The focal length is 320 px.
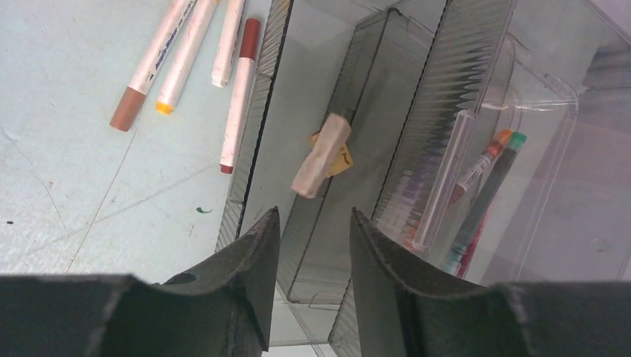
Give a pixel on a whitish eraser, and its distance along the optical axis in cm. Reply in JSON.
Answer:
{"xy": [321, 156], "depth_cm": 21.9}

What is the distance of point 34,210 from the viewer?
0.719 feet

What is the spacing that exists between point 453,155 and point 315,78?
16.7 centimetres

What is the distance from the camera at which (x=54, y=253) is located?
22.8cm

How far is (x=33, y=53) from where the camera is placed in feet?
0.672

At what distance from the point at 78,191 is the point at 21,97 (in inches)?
2.70

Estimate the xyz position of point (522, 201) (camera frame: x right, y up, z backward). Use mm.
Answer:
(179, -20, -278)

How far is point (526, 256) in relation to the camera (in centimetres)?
28.2

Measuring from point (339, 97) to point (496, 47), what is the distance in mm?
137

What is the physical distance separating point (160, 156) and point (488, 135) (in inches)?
9.49

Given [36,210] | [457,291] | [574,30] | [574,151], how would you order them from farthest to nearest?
[574,151], [36,210], [574,30], [457,291]

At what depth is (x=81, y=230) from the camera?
0.764 feet

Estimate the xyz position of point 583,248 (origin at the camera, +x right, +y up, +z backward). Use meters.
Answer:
(0.221, -0.058, -0.264)

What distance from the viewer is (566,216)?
27.0 cm

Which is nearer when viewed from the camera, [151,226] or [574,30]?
[574,30]

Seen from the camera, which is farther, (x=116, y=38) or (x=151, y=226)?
(x=151, y=226)

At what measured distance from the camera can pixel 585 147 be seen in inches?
10.54

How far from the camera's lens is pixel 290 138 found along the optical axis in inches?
11.22
